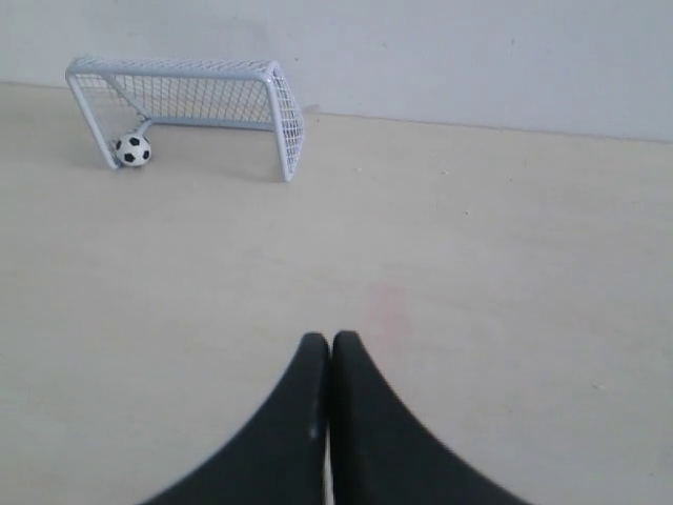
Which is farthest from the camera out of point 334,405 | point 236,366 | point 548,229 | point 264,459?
point 548,229

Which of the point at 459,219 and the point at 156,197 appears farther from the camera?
the point at 156,197

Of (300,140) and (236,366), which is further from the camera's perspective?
(300,140)

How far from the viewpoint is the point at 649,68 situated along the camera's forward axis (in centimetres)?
48.5

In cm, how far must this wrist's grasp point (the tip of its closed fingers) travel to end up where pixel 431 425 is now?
26.7

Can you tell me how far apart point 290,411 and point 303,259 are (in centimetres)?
38.5

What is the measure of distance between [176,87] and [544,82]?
39.7cm

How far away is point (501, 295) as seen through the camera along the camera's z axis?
0.43 m

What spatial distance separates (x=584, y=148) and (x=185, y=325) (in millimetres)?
430

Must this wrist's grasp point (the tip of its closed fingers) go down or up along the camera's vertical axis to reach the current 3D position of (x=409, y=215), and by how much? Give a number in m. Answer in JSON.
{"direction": "up", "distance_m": 0.047}

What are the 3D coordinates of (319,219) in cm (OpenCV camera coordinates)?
(-1.5, -1.2, 49.9)

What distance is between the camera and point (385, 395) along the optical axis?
8.8cm

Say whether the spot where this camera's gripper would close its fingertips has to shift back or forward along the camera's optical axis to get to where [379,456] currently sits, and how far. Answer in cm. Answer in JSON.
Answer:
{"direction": "back", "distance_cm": 5.0}

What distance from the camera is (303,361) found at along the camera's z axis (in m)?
0.10

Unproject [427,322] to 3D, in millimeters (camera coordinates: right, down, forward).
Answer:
(74, 73, 413)

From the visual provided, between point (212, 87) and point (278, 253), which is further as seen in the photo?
point (212, 87)

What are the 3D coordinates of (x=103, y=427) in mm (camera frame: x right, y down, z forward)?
(-165, 140, 373)

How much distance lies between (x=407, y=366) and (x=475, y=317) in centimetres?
7.1

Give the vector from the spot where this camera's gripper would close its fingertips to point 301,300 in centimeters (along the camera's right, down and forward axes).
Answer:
(-2.8, 2.6, 31.6)

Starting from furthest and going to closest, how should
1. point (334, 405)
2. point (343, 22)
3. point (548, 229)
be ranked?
point (343, 22)
point (548, 229)
point (334, 405)

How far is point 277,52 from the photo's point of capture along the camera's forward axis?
22.58 inches

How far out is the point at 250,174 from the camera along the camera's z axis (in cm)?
55.0

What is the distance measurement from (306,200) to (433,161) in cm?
14.2

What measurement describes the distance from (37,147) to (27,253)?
0.17 m

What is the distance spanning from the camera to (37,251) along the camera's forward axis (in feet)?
1.62

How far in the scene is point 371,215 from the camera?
1.634 feet

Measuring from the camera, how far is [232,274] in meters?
0.46
